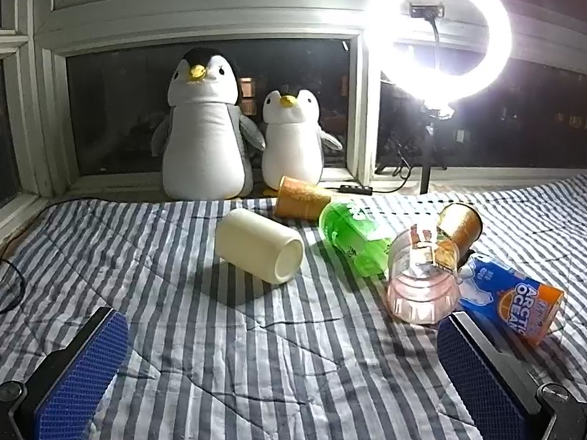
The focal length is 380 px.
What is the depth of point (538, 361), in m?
0.312
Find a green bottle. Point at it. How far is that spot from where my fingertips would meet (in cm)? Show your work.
Where the fingertips would meet: pixel (282, 298), depth ≈ 13.1 cm
Green bottle: pixel (347, 225), depth ≈ 50.8 cm
Forward = object depth - fingertip depth = 50.8 - 13.1 = 37.7 cm
Right of the fingertips ≈ 8.8 cm
Down from the fingertips ≈ 0.1 cm
Straight-line distance = sqrt(forward^2 + right^2 + down^2) = sqrt(37.7^2 + 8.8^2 + 0.1^2) = 38.7 cm
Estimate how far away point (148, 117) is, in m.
0.808
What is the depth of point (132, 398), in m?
0.294
